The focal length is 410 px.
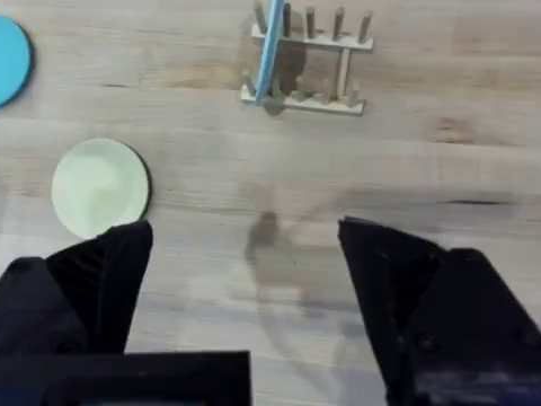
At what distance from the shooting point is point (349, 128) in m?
0.436

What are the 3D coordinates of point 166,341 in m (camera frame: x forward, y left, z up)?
(0.446, 0.114, -0.151)

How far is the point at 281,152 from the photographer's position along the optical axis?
441 millimetres

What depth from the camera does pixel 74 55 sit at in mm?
466

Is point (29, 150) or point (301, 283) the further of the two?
point (29, 150)

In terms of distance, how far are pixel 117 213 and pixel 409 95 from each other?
338 mm

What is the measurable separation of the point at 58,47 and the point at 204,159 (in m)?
0.225

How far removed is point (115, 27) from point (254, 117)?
0.197 metres

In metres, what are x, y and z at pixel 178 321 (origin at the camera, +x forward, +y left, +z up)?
(0.445, 0.100, -0.130)

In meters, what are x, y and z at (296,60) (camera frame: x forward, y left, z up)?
(0.443, -0.028, 0.153)

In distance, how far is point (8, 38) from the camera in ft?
1.535

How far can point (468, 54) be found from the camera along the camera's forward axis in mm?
429

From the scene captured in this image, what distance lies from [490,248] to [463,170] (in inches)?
3.17

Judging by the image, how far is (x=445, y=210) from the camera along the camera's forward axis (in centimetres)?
42.5

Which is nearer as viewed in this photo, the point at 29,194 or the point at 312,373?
the point at 312,373

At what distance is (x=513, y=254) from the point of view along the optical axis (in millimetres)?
418

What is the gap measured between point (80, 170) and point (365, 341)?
14.24 inches

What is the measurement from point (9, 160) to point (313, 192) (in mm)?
358

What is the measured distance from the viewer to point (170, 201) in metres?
0.450

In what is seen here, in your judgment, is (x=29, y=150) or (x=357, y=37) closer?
(x=357, y=37)

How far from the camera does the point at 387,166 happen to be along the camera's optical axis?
0.432 metres
